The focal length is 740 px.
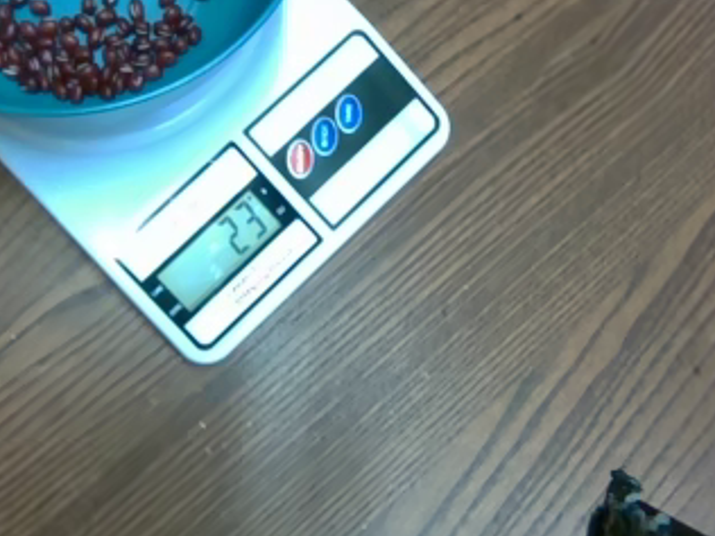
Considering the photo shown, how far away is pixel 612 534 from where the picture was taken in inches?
3.83

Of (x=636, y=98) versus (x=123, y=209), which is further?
(x=636, y=98)

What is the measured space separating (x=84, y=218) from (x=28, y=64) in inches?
2.44

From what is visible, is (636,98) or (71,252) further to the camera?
(636,98)

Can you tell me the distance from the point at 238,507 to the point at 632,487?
170 mm

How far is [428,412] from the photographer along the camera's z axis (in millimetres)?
324

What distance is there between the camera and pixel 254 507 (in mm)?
303

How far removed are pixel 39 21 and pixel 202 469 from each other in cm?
19.0

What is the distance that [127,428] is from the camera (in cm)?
29.5

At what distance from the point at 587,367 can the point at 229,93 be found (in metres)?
0.196

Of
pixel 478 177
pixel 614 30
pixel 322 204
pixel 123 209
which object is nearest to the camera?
pixel 123 209

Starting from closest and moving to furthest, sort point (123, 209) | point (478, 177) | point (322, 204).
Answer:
1. point (123, 209)
2. point (322, 204)
3. point (478, 177)

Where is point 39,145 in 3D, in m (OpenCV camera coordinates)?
(-0.127, -0.049, 0.278)

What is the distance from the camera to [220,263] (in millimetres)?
294

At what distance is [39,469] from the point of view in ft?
0.935

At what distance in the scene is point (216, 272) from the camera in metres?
0.293

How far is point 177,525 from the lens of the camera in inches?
11.61

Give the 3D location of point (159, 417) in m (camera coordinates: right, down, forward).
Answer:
(-0.083, 0.062, 0.298)

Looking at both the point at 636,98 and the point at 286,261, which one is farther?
the point at 636,98

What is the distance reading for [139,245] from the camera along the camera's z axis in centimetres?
28.4

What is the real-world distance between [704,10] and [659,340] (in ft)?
0.525

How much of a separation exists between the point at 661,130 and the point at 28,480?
1.057 feet

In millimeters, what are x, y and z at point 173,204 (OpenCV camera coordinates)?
(-74, -25, 289)
